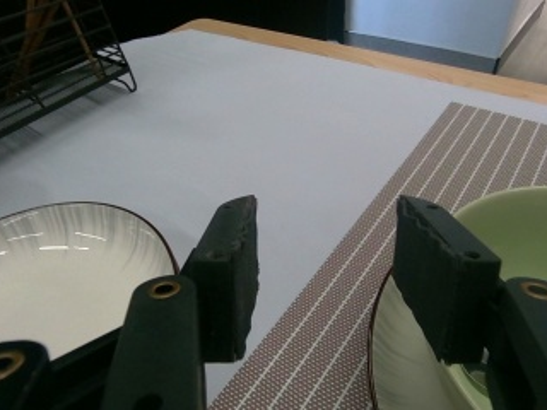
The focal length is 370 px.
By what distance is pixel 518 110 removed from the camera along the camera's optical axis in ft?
1.043

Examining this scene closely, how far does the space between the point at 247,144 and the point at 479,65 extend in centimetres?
165.2

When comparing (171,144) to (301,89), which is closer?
(171,144)

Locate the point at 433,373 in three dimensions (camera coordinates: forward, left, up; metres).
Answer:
(0.161, -0.071, -0.075)

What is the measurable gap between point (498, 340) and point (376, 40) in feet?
6.642

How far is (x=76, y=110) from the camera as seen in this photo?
16.53 inches

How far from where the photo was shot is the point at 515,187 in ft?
0.837

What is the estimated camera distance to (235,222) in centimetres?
8.9

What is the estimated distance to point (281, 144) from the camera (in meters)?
0.326

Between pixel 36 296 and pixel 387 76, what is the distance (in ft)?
1.193

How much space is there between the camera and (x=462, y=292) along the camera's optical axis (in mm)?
69

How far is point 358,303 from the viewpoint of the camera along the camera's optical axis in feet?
0.687

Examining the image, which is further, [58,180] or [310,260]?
[58,180]

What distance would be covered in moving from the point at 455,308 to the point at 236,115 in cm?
32.8

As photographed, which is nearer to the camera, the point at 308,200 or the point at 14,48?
the point at 308,200

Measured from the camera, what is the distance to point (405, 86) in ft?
1.214

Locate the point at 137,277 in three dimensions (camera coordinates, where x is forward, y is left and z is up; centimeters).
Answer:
(22.2, 7.9, -4.3)

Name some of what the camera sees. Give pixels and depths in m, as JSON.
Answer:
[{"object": "plate", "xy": [387, 340], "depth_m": 0.162}, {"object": "striped placemat", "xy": [481, 161], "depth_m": 0.278}]
